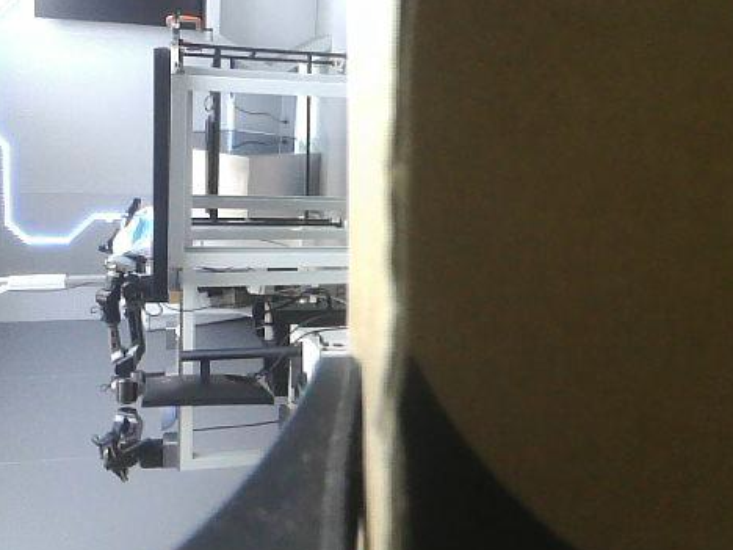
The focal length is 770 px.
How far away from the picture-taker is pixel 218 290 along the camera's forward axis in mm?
3669

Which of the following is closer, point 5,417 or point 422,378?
point 422,378

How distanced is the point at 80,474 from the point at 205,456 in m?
0.753

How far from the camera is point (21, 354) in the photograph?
4844 millimetres

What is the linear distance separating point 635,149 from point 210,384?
3.303 meters

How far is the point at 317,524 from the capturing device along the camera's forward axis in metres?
0.075

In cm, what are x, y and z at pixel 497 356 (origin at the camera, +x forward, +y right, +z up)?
(9.6, 1.6, -1.0)

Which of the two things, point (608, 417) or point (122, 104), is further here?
point (122, 104)

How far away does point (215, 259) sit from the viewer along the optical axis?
142.85 inches

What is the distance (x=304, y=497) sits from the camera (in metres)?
0.080

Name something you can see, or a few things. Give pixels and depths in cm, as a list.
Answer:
- brown sheet (622,184): 9.1 cm

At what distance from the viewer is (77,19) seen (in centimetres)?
514.3

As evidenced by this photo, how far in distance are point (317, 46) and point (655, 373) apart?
6.032 metres

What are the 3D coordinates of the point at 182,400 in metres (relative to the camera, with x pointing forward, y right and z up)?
(3.186, -0.741, -0.502)

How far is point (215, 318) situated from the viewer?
362.2 cm

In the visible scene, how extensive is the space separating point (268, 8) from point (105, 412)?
315.0 cm

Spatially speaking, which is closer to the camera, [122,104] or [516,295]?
[516,295]

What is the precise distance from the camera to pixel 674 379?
95 mm
